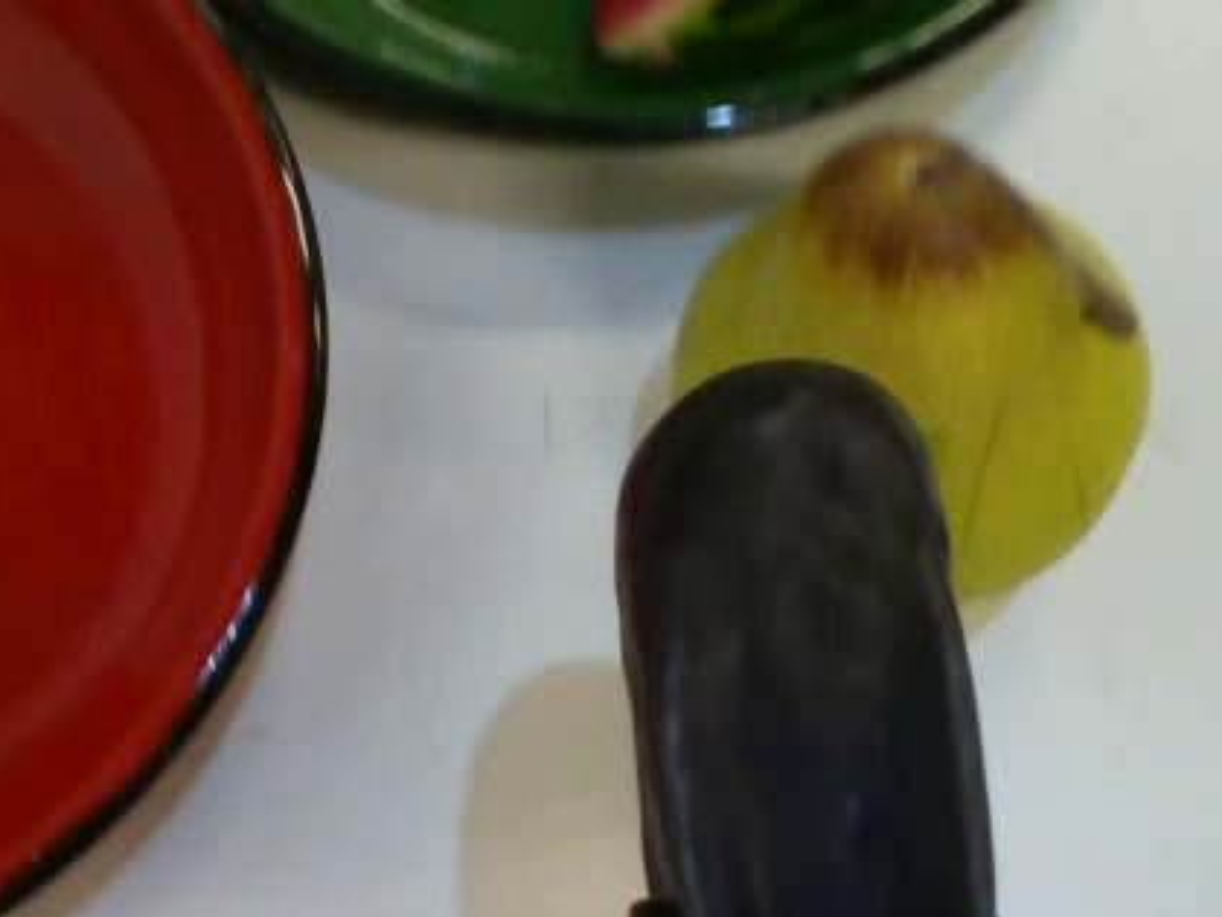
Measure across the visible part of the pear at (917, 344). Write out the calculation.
Actual size ≈ 7.3 cm
Opposite edges: (746, 231), (1122, 480)
Apparent size = √((1122 − 746)² + (480 − 231)²) = 451 px
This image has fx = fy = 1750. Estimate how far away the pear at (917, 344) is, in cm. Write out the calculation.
Distance from the camera = focal length × actual size ÷ apparent size = 1750 × 7.3 ÷ 451 = 28.3 cm
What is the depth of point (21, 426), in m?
0.34
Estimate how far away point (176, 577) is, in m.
0.32
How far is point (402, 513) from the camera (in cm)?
33.6
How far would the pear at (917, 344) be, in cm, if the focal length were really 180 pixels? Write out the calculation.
Distance from the camera = focal length × actual size ÷ apparent size = 180 × 7.3 ÷ 451 = 2.9 cm
